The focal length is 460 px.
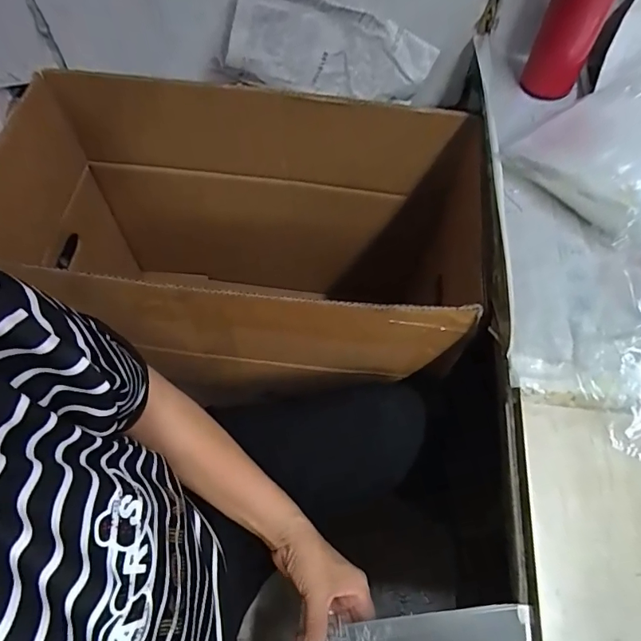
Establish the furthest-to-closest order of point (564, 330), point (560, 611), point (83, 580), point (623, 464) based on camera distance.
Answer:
1. point (564, 330)
2. point (623, 464)
3. point (560, 611)
4. point (83, 580)

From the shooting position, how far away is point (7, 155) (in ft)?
2.435

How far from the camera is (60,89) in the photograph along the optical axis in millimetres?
649

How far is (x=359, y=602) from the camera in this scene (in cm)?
41.7

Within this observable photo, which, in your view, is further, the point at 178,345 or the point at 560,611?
the point at 178,345

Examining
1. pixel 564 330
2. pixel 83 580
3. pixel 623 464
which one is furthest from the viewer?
pixel 564 330

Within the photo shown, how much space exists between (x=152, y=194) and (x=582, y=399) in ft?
2.388

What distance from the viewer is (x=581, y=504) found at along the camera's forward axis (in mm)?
379

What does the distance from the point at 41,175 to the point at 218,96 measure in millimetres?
347

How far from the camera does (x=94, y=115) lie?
68.9cm

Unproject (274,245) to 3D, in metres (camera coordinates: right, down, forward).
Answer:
(-0.091, -0.136, 0.905)

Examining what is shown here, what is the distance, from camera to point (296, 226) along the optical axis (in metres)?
0.871

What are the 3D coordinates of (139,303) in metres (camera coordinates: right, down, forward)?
(-0.207, -0.016, 0.522)

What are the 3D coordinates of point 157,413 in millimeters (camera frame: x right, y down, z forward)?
(-157, 91, 431)

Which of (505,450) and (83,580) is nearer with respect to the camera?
(83,580)

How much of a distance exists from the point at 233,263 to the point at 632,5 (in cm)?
69.6

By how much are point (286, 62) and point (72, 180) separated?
40.1 centimetres

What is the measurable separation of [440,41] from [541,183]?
1.013 feet

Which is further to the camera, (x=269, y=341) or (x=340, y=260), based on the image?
(x=340, y=260)

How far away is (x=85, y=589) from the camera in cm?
23.1

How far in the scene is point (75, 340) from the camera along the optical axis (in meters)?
0.262

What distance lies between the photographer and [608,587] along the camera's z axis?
1.126 feet

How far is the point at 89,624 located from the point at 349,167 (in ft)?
2.254
